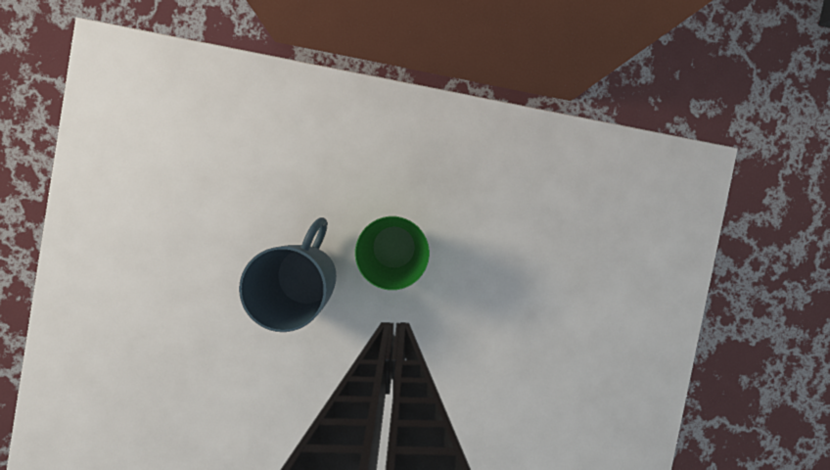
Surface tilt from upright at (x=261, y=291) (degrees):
3
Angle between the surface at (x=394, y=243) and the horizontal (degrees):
0
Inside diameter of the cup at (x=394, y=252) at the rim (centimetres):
8.1
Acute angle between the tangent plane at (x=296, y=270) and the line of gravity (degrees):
90
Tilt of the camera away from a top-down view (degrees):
3
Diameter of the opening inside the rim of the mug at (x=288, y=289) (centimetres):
8.9
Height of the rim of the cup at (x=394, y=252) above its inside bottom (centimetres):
9.8
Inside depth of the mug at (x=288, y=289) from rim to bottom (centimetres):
10.4
